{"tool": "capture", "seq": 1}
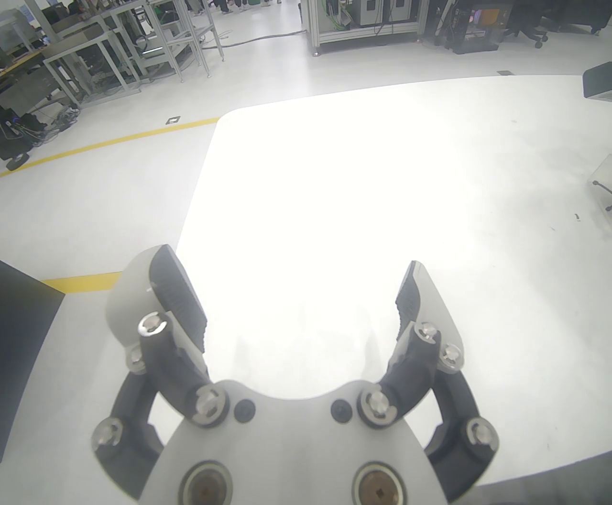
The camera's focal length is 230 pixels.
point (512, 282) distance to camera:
20.8cm
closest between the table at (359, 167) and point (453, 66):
the table at (359, 167)
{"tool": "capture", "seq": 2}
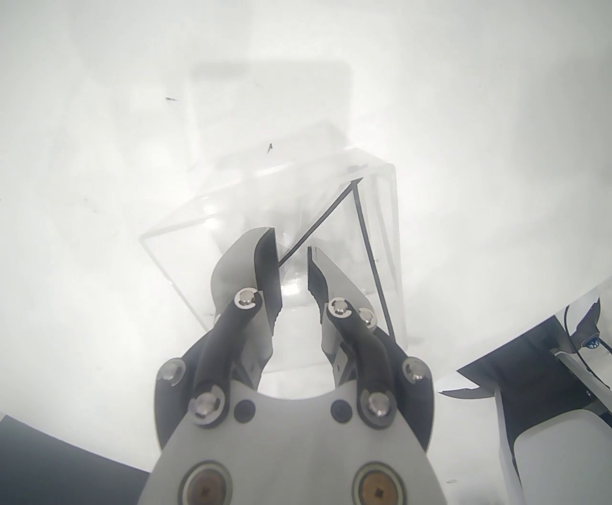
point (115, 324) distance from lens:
17.5cm
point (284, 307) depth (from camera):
15.8cm
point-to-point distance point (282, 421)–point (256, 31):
13.3cm
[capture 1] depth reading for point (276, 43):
304.5cm
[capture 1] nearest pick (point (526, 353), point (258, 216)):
point (526, 353)
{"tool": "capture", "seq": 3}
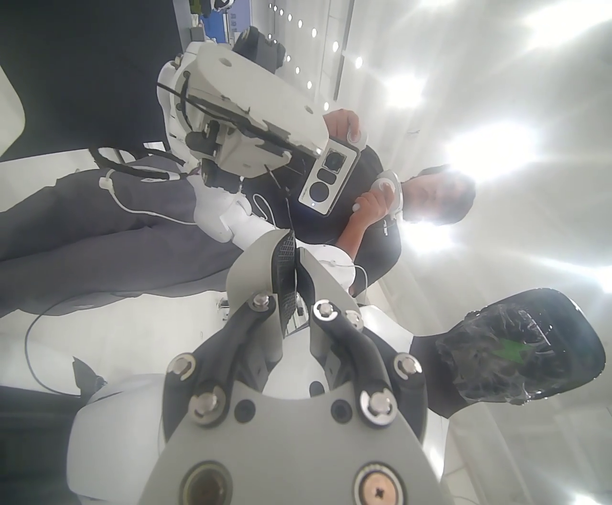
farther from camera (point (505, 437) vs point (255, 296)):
point (505, 437)
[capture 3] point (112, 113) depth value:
59.5cm
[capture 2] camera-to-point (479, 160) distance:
10.6cm
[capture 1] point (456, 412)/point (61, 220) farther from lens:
point (61, 220)
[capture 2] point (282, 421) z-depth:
5.5cm
